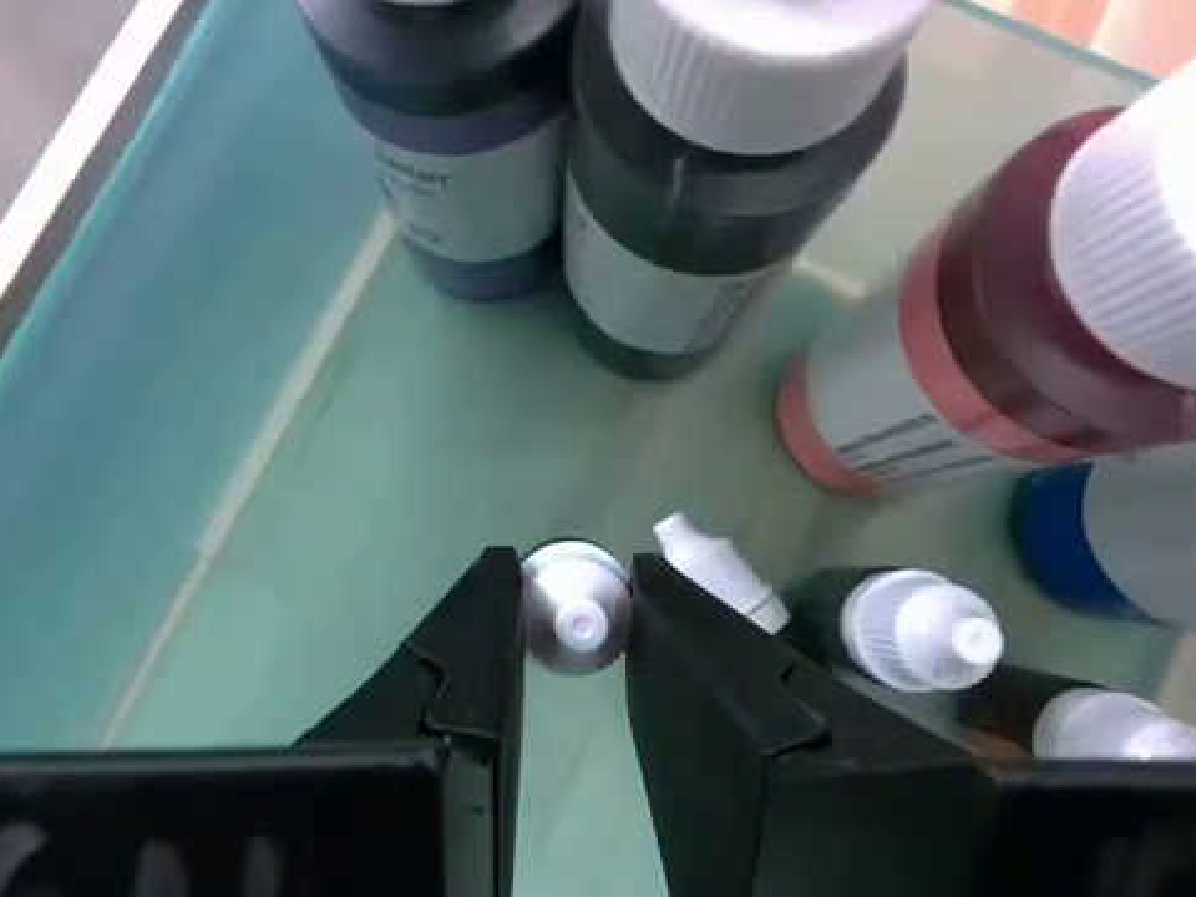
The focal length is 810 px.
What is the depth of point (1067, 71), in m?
0.166
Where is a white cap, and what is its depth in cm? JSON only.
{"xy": [1179, 210], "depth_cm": 6.1}
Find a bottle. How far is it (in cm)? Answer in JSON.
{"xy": [1087, 327], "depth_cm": 7.3}
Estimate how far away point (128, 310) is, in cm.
16.8
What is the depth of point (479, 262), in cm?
14.1
